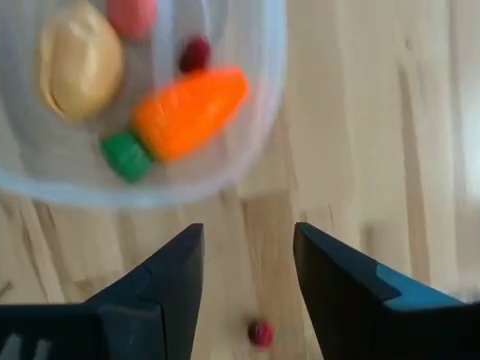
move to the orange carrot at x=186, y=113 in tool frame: Left 29 mm; up 28 mm; forward 88 mm
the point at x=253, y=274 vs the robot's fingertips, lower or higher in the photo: Lower
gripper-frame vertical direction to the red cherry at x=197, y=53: Up
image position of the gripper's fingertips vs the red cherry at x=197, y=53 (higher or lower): Lower
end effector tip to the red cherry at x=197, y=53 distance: 142 mm
